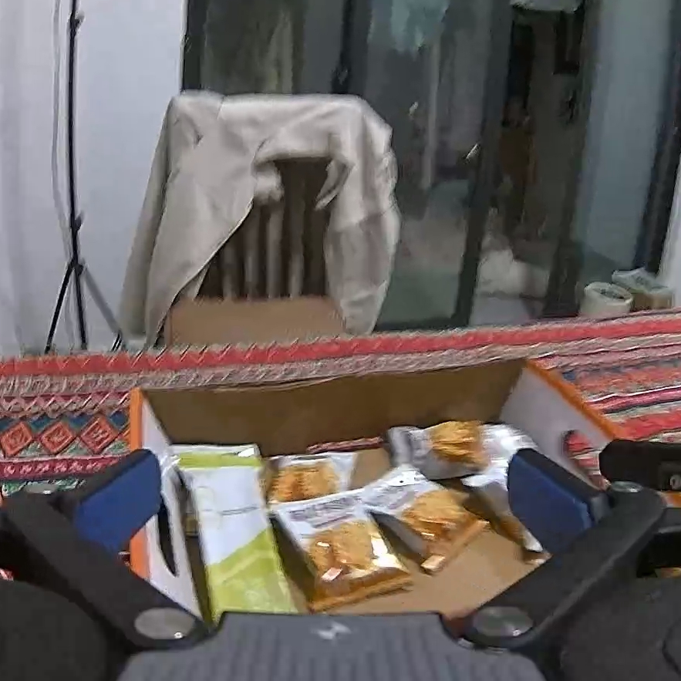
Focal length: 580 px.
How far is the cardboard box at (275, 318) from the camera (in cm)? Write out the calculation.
Physical size ~ 36.6 cm
Opposite edges: (166, 324), (339, 315)
Size in pixels = sqrt((339 - 166)**2 + (324 - 315)**2) = 173 px
Depth = focal length * physical size / size in pixels = 580 * 36.6 / 173 = 122.7 cm
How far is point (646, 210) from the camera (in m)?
2.475
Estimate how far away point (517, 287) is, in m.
2.731
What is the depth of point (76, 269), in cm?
152.9
